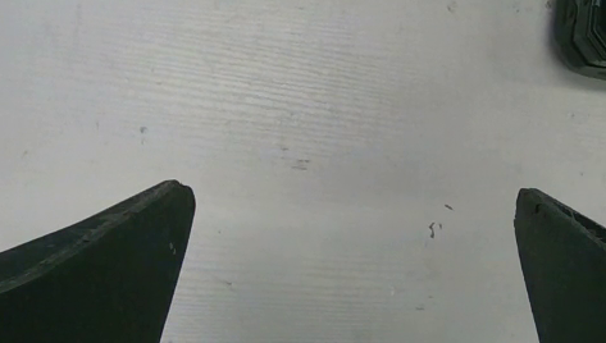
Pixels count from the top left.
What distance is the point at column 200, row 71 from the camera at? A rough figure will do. 12in
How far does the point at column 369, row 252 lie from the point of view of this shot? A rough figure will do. 12in
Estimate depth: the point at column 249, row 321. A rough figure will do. 12in
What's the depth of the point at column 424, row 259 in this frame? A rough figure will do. 12in
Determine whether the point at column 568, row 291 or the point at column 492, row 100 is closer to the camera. the point at column 568, row 291
